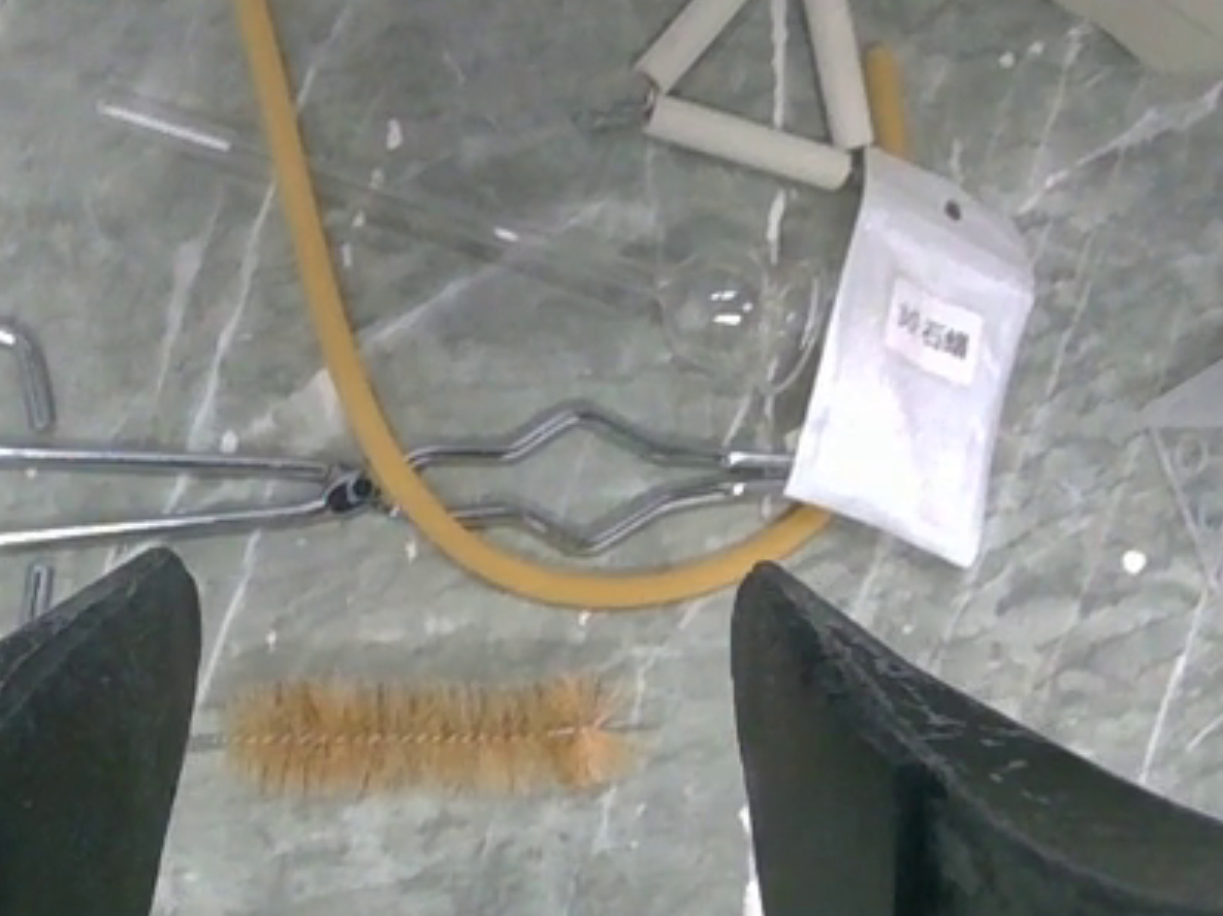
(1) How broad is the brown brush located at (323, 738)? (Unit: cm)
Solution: about 2.4 centimetres
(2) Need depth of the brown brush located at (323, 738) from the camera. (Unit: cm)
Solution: about 29.7 centimetres
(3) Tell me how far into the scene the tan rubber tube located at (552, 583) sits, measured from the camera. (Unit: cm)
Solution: about 32.3 centimetres
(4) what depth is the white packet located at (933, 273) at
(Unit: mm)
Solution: about 341 millimetres
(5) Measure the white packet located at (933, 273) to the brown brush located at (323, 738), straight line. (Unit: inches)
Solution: about 7.4 inches
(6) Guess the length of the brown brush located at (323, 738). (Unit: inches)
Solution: about 3.6 inches
